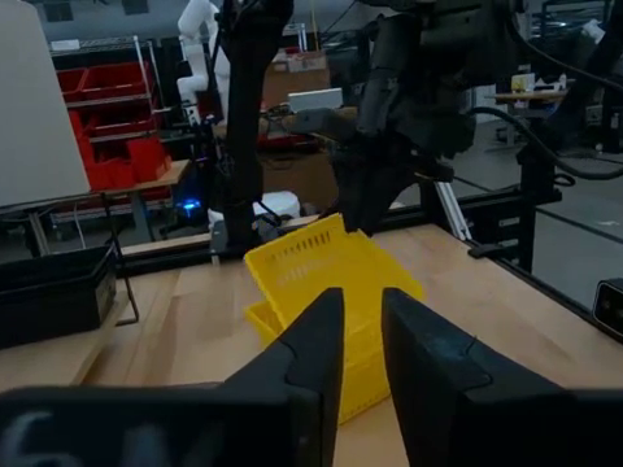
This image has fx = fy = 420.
camera proximity the surface at (x=409, y=131) vs the surface at (x=456, y=393): surface at (x=456, y=393)
extra camera distance the surface at (x=336, y=275) compared to the surface at (x=412, y=433) (inches): 13.4
depth of the surface at (x=165, y=62) (inches): 158.9
lens-to-surface at (x=218, y=276) distance (inches): 27.2
